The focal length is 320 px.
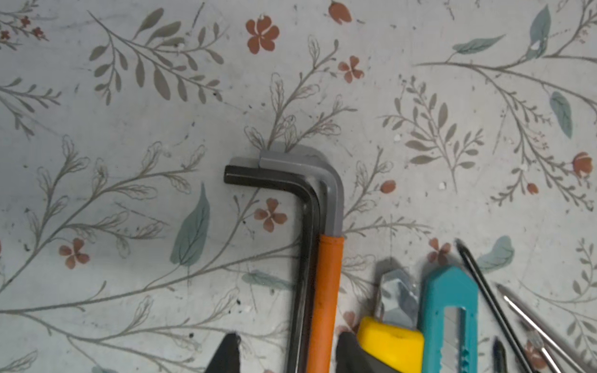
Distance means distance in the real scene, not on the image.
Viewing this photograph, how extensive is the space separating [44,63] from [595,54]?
0.27m

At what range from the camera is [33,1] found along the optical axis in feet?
0.44

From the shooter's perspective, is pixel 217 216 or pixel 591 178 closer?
pixel 217 216

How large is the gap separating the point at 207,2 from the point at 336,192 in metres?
0.10

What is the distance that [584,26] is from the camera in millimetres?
170

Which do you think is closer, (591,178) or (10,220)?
(10,220)

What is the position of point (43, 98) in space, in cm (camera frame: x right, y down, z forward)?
(-11.3, -3.7, 13.6)

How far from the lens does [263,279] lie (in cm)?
15.1

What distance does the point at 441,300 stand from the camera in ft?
0.50

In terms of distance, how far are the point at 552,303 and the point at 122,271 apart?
0.684 feet

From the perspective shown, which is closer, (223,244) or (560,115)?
(223,244)

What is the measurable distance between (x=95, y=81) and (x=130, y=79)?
1.5cm

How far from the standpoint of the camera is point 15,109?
0.442 feet

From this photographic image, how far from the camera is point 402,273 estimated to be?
0.508ft

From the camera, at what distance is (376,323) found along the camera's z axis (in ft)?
0.49

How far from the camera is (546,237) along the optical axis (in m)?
0.17

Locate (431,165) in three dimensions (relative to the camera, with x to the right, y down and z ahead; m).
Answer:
(0.065, -0.010, 0.160)

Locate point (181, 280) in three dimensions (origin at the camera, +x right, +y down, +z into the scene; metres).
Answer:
(-0.053, 0.039, 0.146)

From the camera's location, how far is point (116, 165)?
0.462ft

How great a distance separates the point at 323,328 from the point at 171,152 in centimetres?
10.0

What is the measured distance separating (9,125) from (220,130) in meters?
0.09
